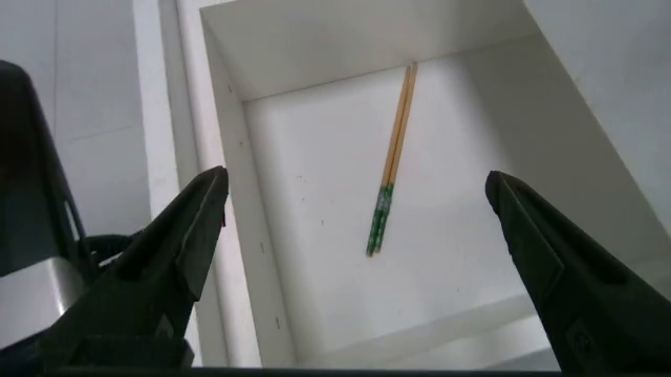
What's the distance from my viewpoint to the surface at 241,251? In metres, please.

0.215

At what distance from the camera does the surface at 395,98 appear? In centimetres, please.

40.2

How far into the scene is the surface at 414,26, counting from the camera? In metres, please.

0.369

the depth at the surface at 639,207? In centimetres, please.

34.6

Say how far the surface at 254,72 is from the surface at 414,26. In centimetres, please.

18.0

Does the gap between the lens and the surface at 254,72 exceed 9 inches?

yep

